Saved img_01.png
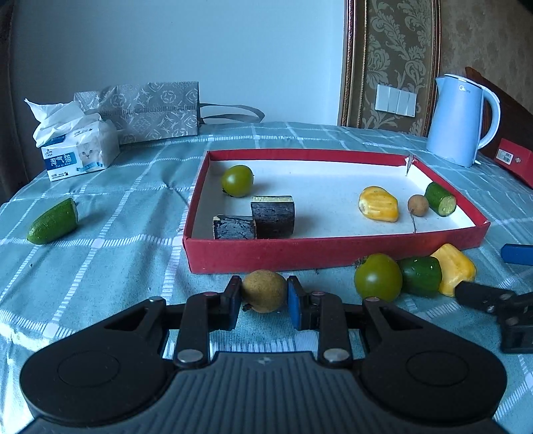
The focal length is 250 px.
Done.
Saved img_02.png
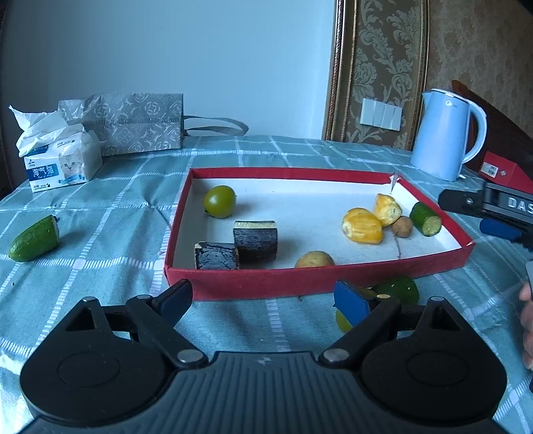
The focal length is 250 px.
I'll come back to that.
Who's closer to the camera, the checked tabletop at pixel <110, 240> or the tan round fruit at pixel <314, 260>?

tan round fruit

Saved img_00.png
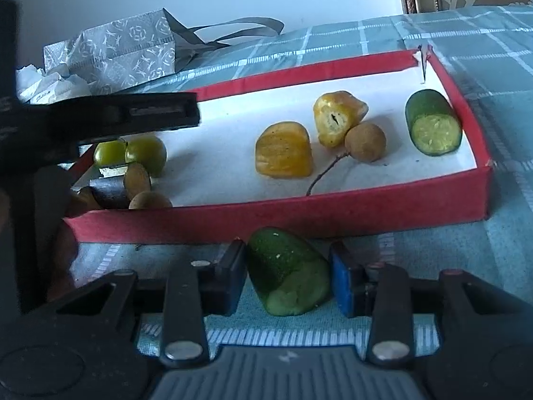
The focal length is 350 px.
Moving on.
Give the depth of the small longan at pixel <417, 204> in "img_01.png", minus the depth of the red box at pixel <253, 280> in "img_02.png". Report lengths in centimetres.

8.6

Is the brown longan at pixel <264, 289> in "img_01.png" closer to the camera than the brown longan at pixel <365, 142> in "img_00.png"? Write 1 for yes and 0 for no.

1

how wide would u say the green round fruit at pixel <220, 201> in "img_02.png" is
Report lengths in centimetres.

3.4

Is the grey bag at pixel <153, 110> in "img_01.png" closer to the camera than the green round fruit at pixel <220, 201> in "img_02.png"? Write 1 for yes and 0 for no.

0

